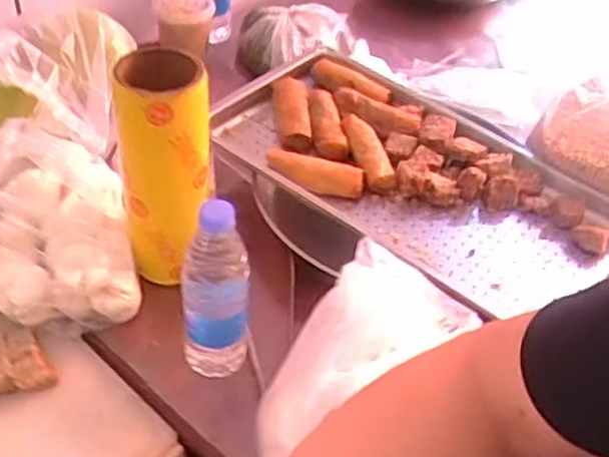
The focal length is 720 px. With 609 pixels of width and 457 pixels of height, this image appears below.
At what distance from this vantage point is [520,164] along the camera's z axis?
903 mm

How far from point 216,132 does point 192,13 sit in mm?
296

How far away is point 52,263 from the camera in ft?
2.50

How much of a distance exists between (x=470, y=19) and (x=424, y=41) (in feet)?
0.34

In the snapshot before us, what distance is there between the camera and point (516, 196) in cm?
88.4

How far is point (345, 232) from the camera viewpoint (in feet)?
2.70

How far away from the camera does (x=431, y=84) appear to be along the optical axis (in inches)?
45.06

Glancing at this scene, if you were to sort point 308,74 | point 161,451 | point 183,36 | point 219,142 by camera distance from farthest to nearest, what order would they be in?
point 183,36
point 308,74
point 219,142
point 161,451

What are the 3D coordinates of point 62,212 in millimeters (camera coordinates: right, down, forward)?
(-251, -16, 748)

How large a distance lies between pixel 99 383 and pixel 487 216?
48.7 cm

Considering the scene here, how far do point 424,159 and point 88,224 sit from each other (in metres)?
0.41

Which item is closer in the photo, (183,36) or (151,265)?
(151,265)

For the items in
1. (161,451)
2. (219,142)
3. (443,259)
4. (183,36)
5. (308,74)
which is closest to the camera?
(161,451)

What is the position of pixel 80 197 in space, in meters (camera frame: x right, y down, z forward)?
(-0.256, -0.035, 0.823)

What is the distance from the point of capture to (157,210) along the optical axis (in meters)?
0.78

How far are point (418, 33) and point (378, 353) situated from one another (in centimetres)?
82.1

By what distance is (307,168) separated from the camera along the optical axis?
879mm

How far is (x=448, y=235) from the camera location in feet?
2.80

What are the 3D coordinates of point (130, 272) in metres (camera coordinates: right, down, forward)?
(-0.195, 0.049, 0.807)

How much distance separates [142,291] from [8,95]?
0.31 m

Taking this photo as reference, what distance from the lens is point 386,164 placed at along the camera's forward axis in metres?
0.91

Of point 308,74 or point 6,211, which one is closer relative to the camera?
point 6,211

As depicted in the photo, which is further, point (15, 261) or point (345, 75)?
point (345, 75)
